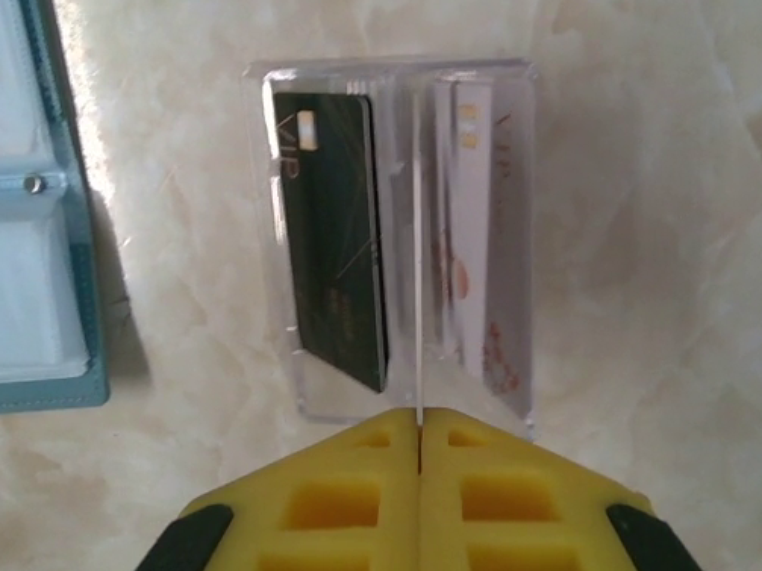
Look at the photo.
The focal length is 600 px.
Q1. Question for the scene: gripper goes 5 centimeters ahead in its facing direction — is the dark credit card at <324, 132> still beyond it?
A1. yes

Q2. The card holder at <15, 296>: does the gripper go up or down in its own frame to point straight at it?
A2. To aim directly at the card holder at <15, 296>, the end effector must shift, in its own frame, down.

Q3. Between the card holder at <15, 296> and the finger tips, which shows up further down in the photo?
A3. The finger tips are further down in the photo.

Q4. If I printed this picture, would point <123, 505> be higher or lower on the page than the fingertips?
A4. Point <123, 505> is lower in the picture.

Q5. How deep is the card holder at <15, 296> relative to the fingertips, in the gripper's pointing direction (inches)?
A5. That'd be 3.7 inches.

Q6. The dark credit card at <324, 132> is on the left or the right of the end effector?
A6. My answer: left.

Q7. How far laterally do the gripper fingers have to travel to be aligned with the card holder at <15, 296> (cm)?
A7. 13.1 centimeters left, approximately.

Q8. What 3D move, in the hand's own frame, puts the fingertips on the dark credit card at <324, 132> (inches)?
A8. Move the gripper 1.0 inches left, 0.8 inches up and 3.6 inches forward.

